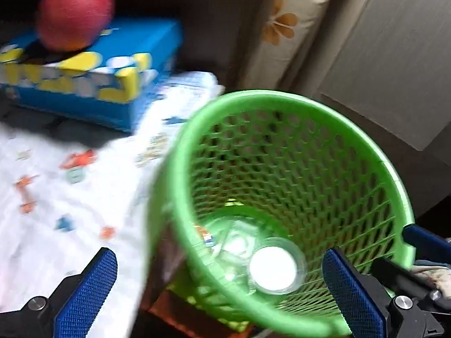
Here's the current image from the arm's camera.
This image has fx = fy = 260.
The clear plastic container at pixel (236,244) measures 7cm across.
